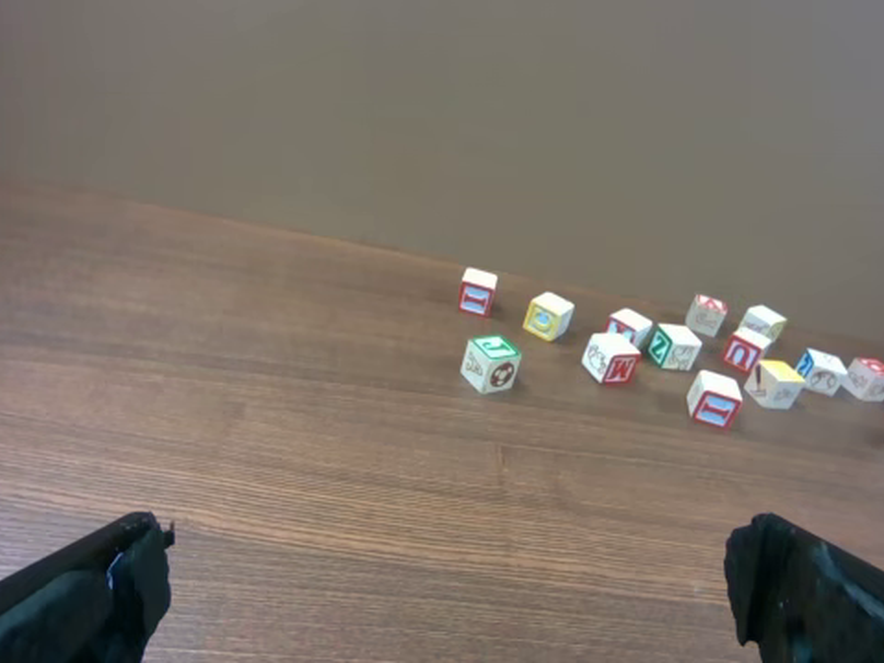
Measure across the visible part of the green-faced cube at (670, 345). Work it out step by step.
Actual size ~ 3.9 cm
Edges: (652, 338), (695, 355)
Size in the image = sqrt((695 - 652)**2 + (355 - 338)**2) = 46 px
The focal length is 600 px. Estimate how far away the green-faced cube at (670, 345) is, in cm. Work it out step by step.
Distance from the camera = focal length * actual size / size in the image = 600 * 3.9 / 46 = 50.9 cm
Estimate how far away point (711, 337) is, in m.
0.60
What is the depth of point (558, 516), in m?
0.35
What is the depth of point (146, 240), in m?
0.52
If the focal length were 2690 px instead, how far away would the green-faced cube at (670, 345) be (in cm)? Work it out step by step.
Distance from the camera = focal length * actual size / size in the image = 2690 * 3.9 / 46 = 228.1 cm
